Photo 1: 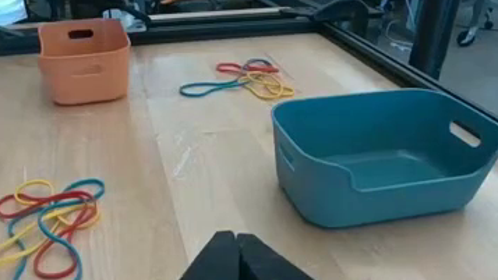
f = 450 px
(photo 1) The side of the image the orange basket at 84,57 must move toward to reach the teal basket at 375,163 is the right.
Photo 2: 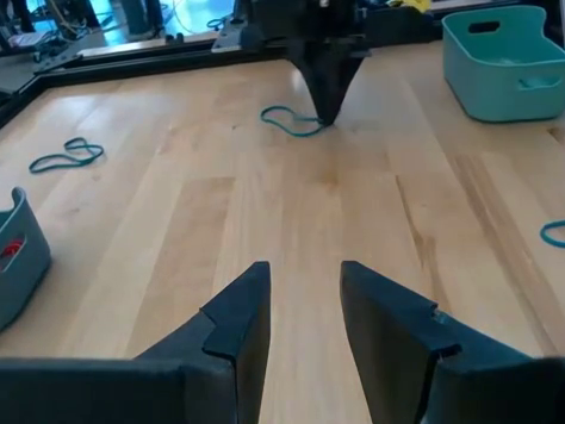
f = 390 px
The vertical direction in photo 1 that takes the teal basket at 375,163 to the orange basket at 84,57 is up.
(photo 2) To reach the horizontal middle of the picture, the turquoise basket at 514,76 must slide left.
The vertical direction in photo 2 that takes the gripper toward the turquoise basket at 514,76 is up.
